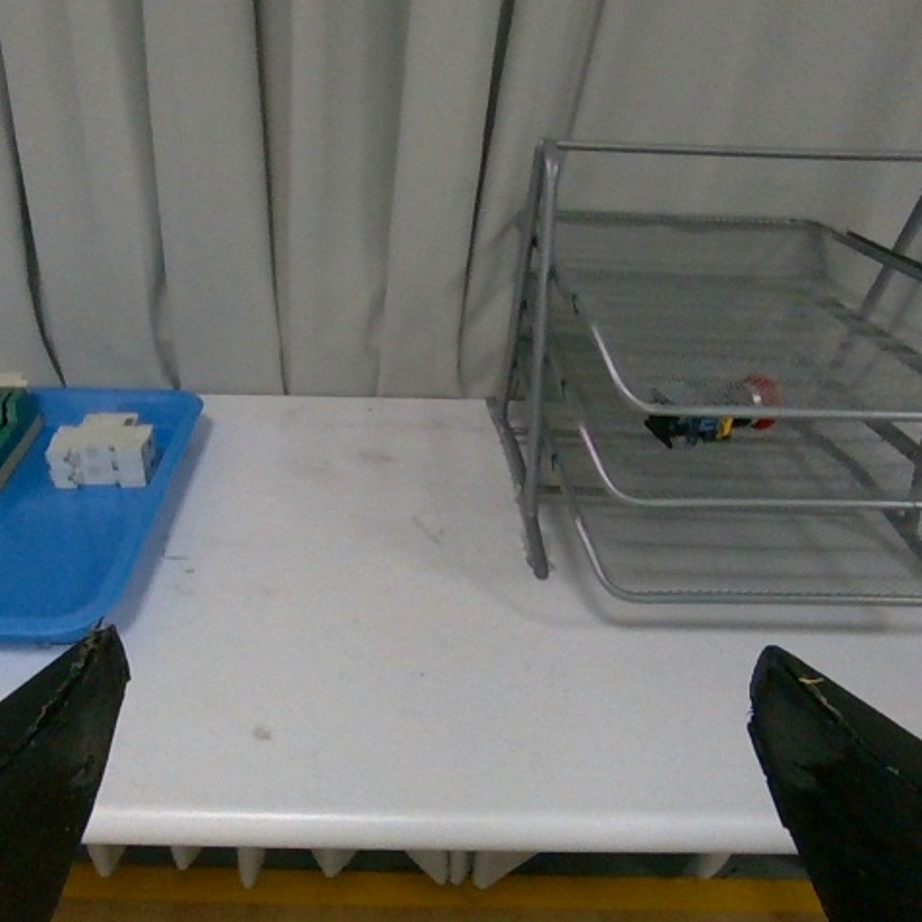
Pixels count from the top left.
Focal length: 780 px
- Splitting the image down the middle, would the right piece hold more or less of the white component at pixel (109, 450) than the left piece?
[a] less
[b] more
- a
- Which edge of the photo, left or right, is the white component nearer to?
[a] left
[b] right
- a
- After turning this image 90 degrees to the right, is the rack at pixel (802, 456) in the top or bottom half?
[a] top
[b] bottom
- b
